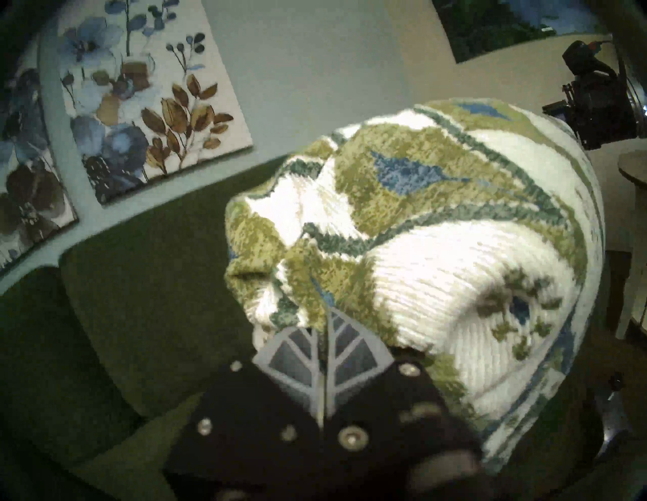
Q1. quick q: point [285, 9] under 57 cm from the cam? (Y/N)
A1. N

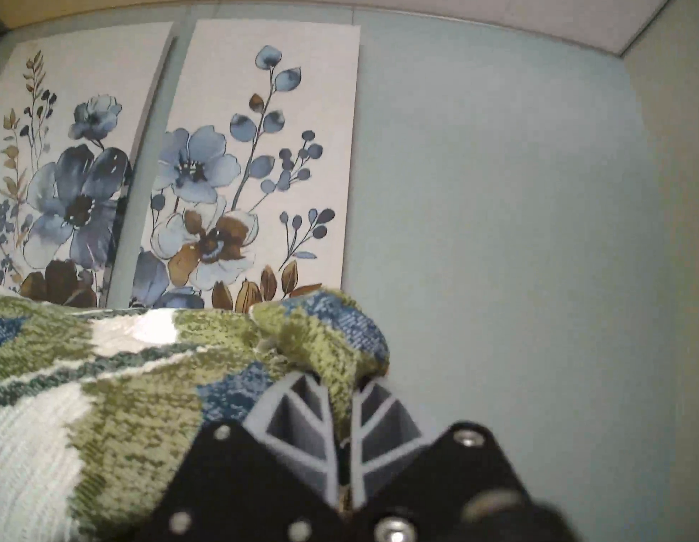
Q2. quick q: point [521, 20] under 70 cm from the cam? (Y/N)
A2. N

